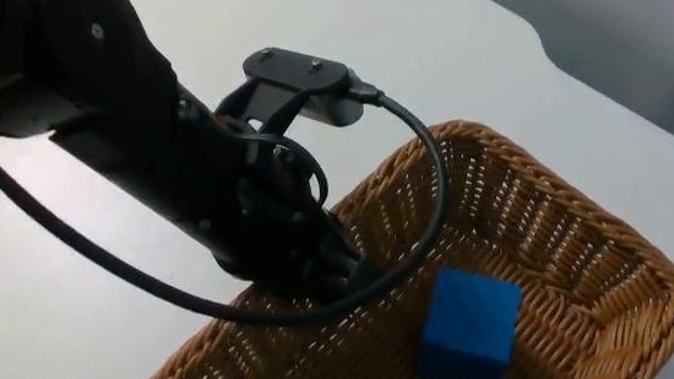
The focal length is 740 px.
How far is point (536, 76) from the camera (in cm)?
61.9
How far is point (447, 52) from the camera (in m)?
0.633
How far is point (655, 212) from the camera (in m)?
0.549
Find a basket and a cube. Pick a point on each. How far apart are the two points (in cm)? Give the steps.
Basket: at (625, 313), depth ≈ 46.4 cm
Cube: at (468, 325), depth ≈ 42.6 cm
Gap across the image ≈ 10.4 cm
Depth gap = 46.4 - 42.6 = 3.8 cm
Distance = sqrt(gap across the image^2 + depth gap^2) = sqrt(10.4^2 + 3.8^2) = 11.1 cm
